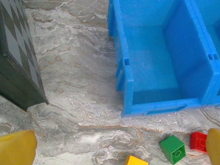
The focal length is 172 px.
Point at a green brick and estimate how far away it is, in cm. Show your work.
Position in the image: (173, 149)
Opposite edges: (166, 138), (181, 159)
Apparent size = sqrt((181 - 166)^2 + (159 - 138)^2) = 26 px
Physical size ≈ 4.4 cm
Distance = focal length * physical size / apparent size = 172 * 4.4 / 26 = 29.1 cm
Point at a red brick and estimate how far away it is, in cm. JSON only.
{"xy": [199, 141], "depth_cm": 31.2}
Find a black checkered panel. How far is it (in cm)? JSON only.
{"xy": [6, 48], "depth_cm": 17.4}
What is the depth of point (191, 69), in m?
0.326
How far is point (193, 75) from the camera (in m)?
0.321
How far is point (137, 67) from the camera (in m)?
0.380
